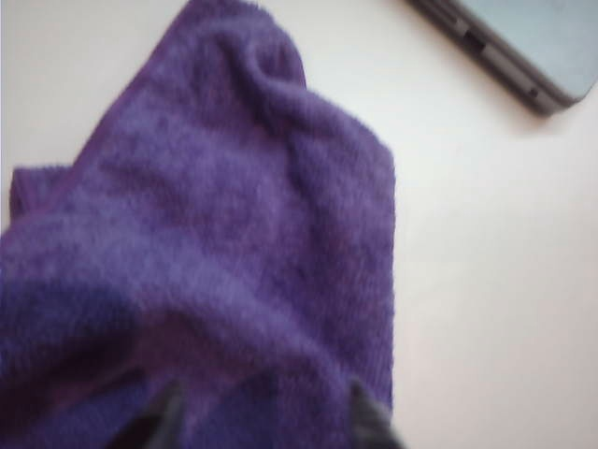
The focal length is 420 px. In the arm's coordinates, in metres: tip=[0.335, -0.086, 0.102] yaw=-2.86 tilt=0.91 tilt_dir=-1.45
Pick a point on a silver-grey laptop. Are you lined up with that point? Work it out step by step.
Silver-grey laptop: pixel (540, 42)
Where the gripper would land if it went straight down: (245, 396)
Gap right in the picture ≈ 0.149 m
Gap up in the picture ≈ 0.188 m
Picture right, in the arm's axes = (cos(yaw), sin(yaw)) = (cos(-2.86), sin(-2.86)) = (-0.961, -0.278)
Picture up, in the arm's axes = (-sin(yaw), cos(yaw)) = (0.278, -0.961)
Move = gap right × picture right + gap up × picture up = 0.149 × (-0.961, -0.278) + 0.188 × (0.278, -0.961) = (-0.091, -0.222) m
Target = tip + move = (0.335, -0.086) + (-0.091, -0.222) = (0.244, -0.308) m
Length of the move = √((-0.091)² + (-0.222)²) = 0.240 m
Lined up (within 0.02 m)? 0.240 ≥ 0.02, so no
